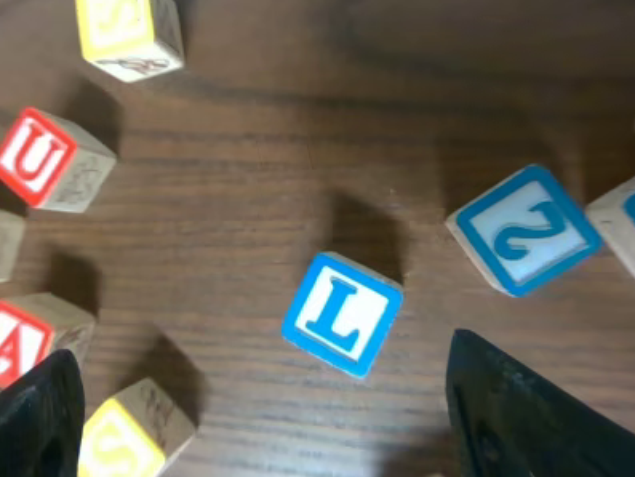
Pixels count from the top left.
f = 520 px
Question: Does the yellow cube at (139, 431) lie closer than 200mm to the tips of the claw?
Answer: yes

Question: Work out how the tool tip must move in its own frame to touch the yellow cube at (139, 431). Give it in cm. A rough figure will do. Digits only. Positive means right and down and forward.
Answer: (-4, 8, 6)

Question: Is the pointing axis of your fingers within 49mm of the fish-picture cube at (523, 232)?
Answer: no

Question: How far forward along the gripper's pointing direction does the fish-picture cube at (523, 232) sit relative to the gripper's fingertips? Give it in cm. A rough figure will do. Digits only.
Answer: 6

